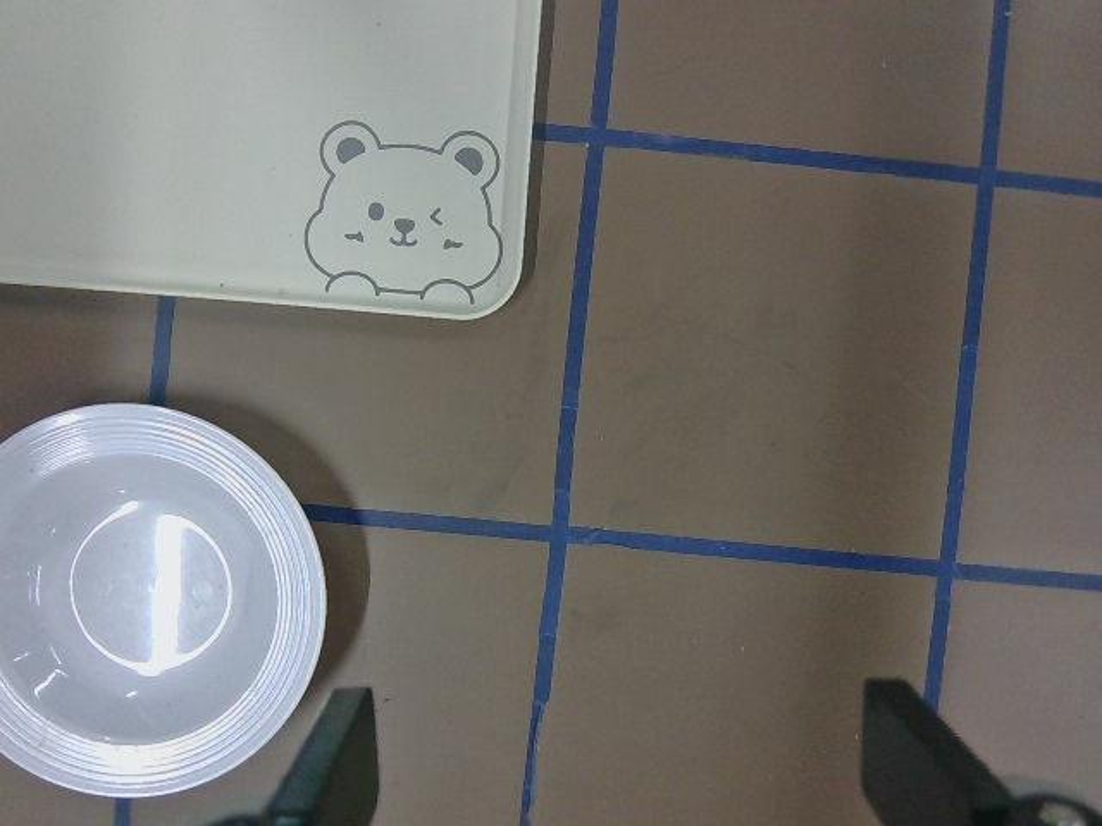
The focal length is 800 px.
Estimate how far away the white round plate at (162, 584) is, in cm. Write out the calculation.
Physical size ≈ 22.0 cm
Opposite edges: (162, 410), (162, 792)
Apparent size = 792 - 410 = 382 px
Distance = focal length × physical size / apparent size = 800 × 22.0 / 382 = 46.1 cm
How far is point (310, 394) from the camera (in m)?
0.480
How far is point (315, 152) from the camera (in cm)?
47.2
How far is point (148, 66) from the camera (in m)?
0.468
